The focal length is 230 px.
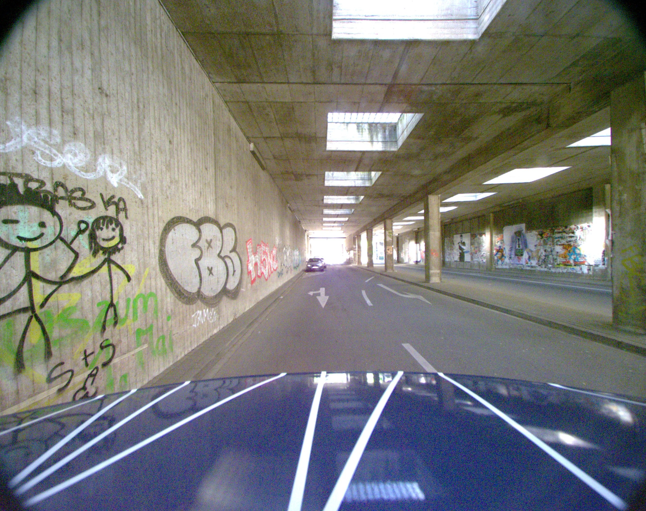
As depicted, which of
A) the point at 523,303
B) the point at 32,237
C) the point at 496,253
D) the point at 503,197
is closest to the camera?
the point at 32,237

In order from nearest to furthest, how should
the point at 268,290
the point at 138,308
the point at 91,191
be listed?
the point at 91,191 → the point at 138,308 → the point at 268,290

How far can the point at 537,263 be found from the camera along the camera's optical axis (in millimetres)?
14052

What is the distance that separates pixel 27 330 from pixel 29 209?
0.88m

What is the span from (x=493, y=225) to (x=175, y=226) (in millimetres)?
21050

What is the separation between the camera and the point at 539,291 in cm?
919

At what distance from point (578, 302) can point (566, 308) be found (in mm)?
1298

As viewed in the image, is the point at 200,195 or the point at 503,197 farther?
the point at 503,197

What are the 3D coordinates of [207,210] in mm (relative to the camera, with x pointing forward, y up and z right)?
(4273, 885, -2189)

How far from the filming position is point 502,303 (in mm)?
6622

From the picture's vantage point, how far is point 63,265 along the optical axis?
188 cm

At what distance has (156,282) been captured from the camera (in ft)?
9.60

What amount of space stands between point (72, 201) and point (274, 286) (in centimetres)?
831

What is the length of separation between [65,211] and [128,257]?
0.72 metres

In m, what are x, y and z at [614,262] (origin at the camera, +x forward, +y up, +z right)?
(3.84, -0.07, 4.91)

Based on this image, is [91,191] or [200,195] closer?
[91,191]

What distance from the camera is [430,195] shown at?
1020cm

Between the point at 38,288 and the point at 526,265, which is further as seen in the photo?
the point at 526,265

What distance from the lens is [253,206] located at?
719cm

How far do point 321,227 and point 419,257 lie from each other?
570 inches

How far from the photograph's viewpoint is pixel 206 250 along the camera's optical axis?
419cm

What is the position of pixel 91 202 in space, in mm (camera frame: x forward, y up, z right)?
(2118, 516, -2172)

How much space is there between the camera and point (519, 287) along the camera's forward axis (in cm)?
1035
